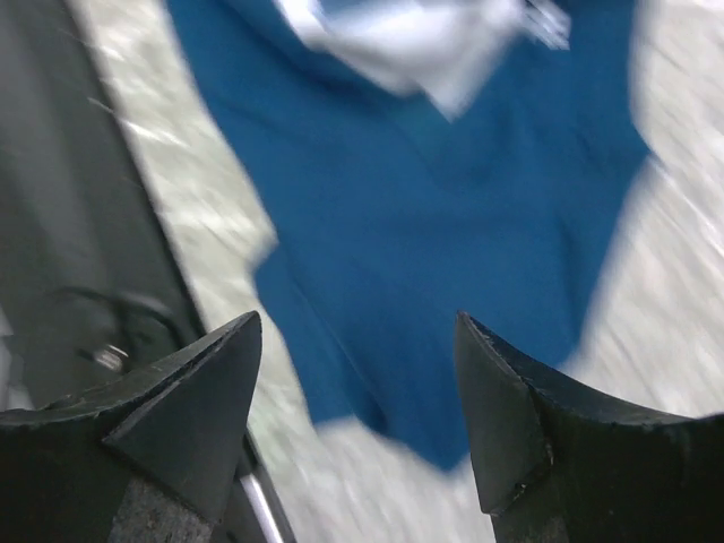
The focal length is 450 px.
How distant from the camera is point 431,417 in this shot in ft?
0.860

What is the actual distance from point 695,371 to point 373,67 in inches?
9.46

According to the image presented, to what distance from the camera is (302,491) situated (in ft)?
0.924

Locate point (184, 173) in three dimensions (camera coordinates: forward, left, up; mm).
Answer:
(243, 102, 52)

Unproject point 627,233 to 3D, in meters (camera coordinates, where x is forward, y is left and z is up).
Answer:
(0.232, -0.134, 0.019)

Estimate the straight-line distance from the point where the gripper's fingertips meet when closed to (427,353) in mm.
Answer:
110

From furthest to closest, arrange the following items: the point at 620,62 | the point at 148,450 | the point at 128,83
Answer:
the point at 128,83 → the point at 620,62 → the point at 148,450

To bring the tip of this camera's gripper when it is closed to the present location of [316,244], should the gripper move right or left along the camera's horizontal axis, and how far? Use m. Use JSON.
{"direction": "left", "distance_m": 0.024}

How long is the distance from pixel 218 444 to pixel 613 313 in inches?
8.53

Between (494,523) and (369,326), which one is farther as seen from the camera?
(369,326)

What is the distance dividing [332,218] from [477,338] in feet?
0.452

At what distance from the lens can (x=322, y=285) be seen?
246 millimetres

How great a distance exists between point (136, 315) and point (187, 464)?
0.649ft

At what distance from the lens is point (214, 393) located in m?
0.104

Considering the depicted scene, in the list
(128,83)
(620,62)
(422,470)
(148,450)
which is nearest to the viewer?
(148,450)

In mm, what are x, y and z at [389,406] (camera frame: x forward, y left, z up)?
(262, -11, -81)

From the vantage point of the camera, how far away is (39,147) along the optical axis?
0.243 metres

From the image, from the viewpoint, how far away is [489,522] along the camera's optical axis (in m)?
0.101

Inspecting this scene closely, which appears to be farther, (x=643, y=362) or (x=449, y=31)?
(x=643, y=362)

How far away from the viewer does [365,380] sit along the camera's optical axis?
0.259 meters

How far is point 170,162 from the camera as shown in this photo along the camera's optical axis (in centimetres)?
24.2

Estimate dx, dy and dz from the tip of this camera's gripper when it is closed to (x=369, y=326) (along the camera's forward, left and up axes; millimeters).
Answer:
(99, -4, -13)

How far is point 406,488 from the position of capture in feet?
0.904

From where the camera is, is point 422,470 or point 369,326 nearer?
point 369,326

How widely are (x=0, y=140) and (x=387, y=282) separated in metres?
0.227

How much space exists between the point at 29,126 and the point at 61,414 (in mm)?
244

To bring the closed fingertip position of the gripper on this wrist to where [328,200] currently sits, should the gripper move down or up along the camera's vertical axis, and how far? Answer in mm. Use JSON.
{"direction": "up", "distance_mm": 55}
